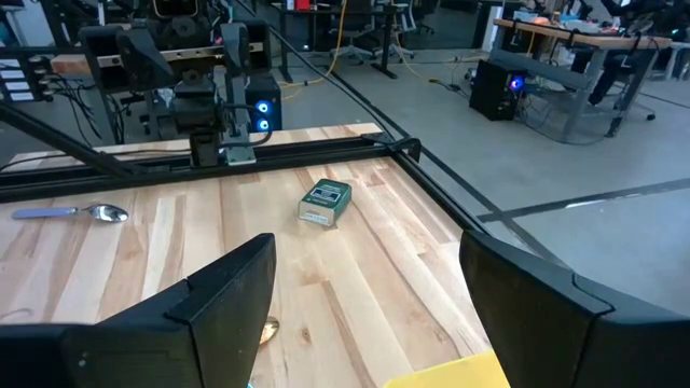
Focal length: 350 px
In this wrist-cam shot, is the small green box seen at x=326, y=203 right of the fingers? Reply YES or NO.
NO
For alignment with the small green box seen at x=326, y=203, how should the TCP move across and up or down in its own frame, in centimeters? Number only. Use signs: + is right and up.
-3.8, -14.7
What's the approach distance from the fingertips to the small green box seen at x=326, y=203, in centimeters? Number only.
39.9
